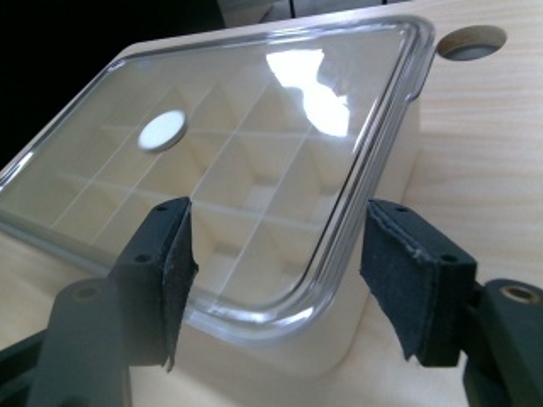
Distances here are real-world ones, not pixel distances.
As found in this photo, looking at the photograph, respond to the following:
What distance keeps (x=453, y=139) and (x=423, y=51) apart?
0.082m

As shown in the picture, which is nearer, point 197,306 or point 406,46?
point 197,306

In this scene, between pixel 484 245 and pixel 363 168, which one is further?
pixel 484 245

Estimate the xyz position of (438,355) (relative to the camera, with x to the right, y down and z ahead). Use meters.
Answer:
(0.033, 0.031, 0.076)

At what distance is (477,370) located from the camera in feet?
0.227

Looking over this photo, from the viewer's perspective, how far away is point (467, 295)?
73 millimetres

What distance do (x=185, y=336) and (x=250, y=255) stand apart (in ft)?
0.251

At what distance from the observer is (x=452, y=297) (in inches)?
2.86

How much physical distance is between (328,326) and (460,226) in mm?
111

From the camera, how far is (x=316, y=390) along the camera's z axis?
0.611 ft

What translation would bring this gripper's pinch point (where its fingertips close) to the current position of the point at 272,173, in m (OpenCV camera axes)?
(-0.001, -0.029, 0.165)

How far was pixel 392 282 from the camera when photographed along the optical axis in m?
0.087

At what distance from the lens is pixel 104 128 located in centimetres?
34.2

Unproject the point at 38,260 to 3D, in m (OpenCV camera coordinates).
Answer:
(-0.223, 0.054, 0.335)

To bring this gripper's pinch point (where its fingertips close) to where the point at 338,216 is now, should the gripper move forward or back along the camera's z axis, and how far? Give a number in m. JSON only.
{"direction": "forward", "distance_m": 0.032}

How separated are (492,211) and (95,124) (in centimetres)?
33.1

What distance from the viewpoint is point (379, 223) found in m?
0.092

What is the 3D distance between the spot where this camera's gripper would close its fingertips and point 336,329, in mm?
76

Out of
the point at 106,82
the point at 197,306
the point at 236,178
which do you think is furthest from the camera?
the point at 106,82

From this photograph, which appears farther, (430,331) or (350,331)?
(350,331)

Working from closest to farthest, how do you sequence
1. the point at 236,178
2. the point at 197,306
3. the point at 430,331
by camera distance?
1. the point at 430,331
2. the point at 197,306
3. the point at 236,178

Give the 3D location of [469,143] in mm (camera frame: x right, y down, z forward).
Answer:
(130, -40, 252)

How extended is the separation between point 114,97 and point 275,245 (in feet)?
0.821

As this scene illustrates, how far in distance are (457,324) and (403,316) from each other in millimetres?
12

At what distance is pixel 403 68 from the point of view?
193 mm

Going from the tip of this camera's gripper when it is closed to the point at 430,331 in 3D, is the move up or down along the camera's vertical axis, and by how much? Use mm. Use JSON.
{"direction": "down", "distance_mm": 19}

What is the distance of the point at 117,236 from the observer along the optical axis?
0.808ft
